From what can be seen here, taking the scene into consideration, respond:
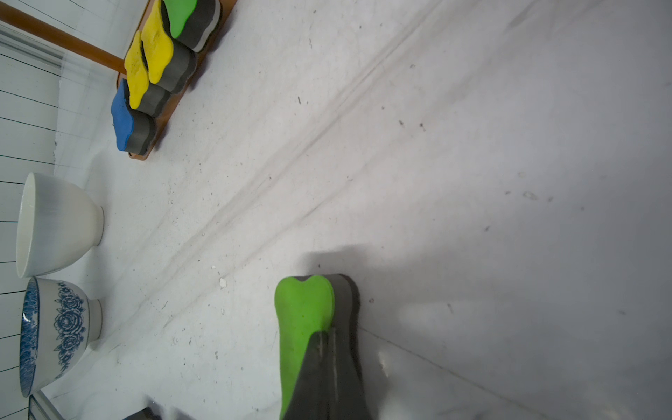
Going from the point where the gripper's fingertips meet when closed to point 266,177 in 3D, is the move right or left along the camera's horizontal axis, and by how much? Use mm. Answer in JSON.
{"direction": "left", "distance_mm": 39}

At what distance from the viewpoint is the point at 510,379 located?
8.1 centimetres

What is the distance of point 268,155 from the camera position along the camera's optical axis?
0.15 meters

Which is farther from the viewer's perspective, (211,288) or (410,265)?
(211,288)

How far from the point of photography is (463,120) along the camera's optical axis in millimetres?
93

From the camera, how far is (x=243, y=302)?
154 millimetres

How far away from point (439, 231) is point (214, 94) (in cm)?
19.4

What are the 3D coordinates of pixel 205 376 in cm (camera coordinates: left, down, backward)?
(8.8, 11.3, -17.1)

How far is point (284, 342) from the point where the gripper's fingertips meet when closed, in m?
0.02

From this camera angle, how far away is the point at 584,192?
7.4 cm

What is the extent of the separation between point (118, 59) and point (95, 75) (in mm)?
207

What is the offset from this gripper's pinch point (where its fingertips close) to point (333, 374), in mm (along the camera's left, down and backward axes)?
(-1, -3, 22)

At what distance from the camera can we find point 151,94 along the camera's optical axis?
20.7cm

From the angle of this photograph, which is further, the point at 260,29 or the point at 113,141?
the point at 113,141

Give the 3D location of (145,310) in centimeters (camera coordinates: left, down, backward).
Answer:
(17.8, 9.2, -23.1)

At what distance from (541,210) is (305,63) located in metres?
0.13

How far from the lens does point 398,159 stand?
0.346 feet

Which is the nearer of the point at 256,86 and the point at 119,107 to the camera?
the point at 256,86

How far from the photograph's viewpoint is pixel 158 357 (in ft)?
0.69

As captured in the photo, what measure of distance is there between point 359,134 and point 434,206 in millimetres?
48

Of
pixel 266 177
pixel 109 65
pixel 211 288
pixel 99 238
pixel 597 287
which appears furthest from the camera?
pixel 99 238

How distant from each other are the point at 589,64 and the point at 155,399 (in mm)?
337

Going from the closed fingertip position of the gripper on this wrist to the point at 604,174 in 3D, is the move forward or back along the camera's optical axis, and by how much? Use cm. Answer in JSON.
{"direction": "back", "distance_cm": 2.3}

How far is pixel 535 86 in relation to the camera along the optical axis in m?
0.08

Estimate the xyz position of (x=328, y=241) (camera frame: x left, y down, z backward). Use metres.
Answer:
(-0.001, 0.015, -0.122)

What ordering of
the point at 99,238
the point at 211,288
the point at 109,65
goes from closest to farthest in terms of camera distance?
the point at 211,288
the point at 109,65
the point at 99,238
